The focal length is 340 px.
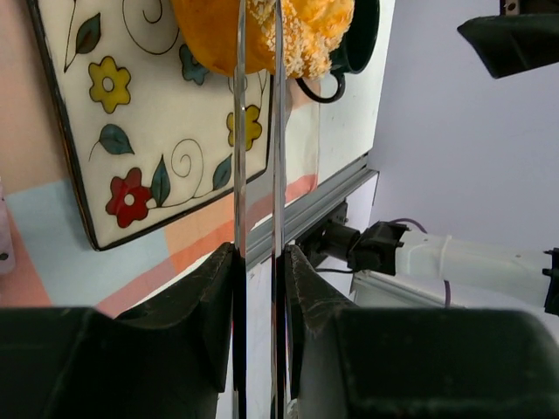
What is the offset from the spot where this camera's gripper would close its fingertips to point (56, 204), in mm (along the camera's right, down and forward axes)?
(-135, -22, 71)

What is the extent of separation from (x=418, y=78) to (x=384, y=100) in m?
0.081

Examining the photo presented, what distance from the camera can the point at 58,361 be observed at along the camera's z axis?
34 millimetres

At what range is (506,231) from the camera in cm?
72.9

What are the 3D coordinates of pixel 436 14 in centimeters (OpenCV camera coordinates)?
(31.0, -37.7, 64.4)

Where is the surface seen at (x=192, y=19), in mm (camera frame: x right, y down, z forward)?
(-52, -125, 219)

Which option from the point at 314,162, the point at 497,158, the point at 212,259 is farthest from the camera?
the point at 497,158

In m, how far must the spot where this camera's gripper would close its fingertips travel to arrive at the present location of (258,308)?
0.384

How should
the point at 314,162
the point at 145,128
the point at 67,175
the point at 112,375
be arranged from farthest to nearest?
the point at 314,162, the point at 145,128, the point at 67,175, the point at 112,375

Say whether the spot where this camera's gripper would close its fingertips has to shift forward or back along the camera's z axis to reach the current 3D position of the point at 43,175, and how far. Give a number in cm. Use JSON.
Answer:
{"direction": "forward", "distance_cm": 5.9}

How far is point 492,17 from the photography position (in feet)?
0.773

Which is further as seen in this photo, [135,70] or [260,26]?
[135,70]

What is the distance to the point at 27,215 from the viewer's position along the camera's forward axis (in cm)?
20.8

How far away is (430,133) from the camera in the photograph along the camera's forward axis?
735 mm

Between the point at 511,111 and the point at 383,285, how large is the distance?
497 millimetres

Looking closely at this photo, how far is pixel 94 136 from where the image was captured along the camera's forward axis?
0.217m

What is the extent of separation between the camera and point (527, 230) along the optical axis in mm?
705

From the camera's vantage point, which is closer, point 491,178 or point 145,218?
point 145,218

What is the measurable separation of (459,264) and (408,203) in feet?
1.167

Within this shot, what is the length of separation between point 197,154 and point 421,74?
1.928 ft

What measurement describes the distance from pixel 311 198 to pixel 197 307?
19.88 inches

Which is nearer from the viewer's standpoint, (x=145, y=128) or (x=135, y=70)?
(x=135, y=70)

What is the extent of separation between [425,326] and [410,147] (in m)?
0.809

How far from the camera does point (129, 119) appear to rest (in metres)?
0.238

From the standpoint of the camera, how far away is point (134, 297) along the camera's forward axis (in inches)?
11.79

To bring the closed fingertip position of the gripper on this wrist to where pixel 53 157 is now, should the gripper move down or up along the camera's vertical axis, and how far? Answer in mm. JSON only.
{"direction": "up", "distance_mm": 51}

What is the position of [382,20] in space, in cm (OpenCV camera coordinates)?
(19.1, -33.6, 59.2)
